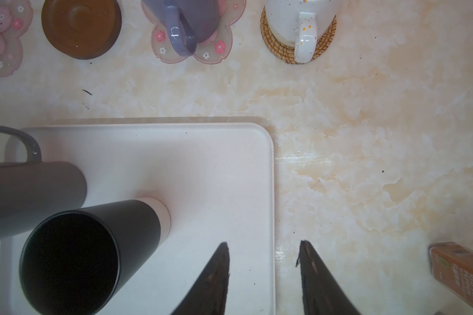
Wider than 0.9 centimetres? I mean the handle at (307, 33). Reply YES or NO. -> YES
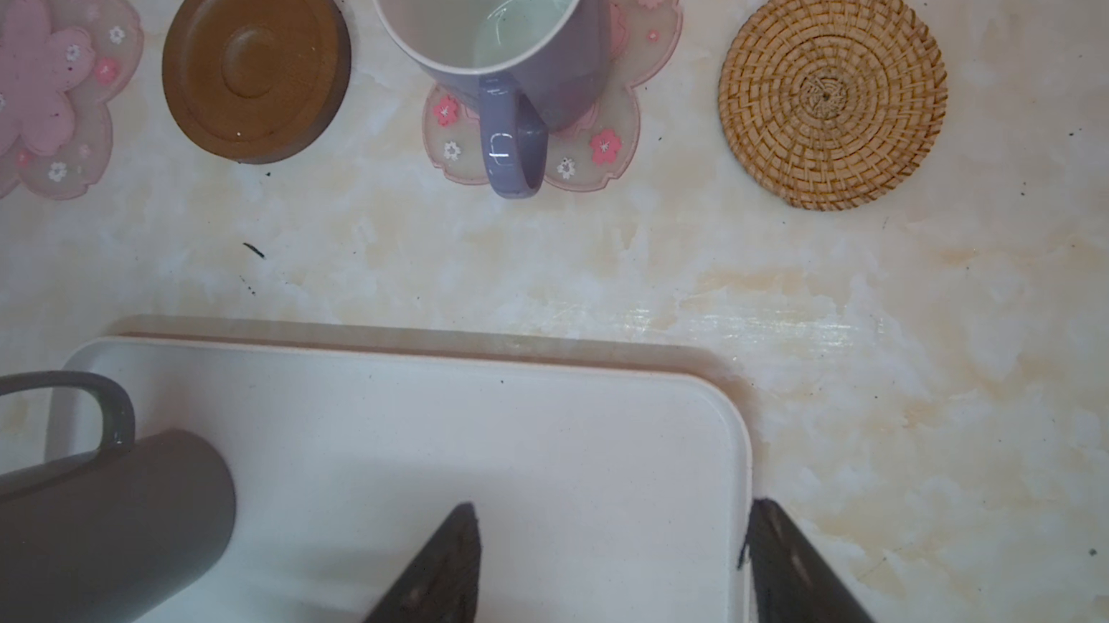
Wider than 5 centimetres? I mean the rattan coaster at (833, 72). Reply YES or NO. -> YES
